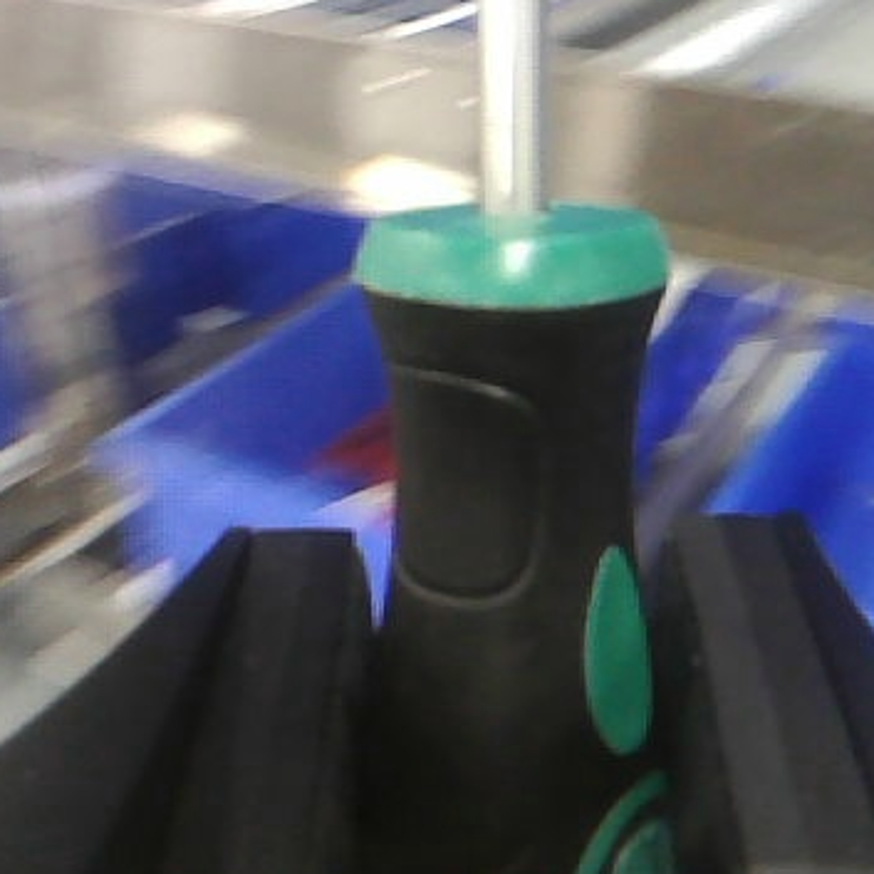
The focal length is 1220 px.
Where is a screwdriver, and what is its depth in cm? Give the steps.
Location: (516, 830)
Opposite edges: (385, 349), (645, 348)
Apparent size = √((645 - 385)² + (349 - 348)²) = 260 px
Actual size ≈ 2.2 cm
Depth = focal length · actual size / apparent size = 1220 · 2.2 / 260 = 10.3 cm
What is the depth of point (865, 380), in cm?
116.0
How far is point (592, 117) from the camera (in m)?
0.587
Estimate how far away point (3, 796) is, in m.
0.073
